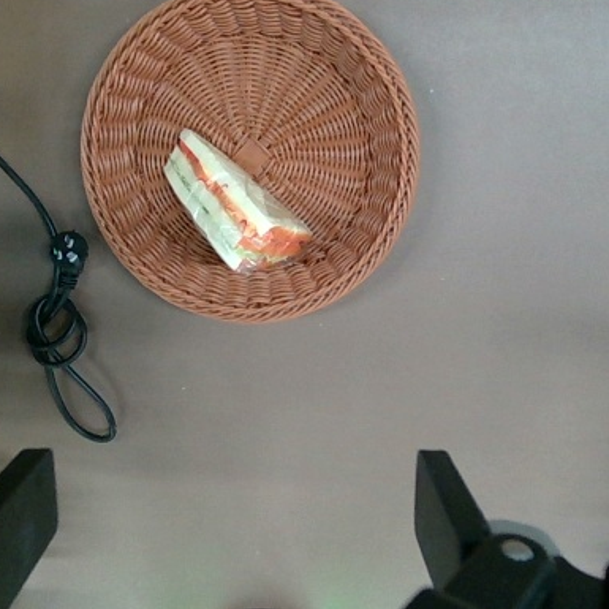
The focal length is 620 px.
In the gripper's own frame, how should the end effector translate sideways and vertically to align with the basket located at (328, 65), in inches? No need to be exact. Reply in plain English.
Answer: The alignment correction needed for the basket located at (328, 65) in the end effector's frame is 2 inches to the right and 6 inches up.
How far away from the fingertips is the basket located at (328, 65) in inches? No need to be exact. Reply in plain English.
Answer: approx 18 inches
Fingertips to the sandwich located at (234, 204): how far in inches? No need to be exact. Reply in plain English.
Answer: The fingertips are 13 inches from the sandwich located at (234, 204).
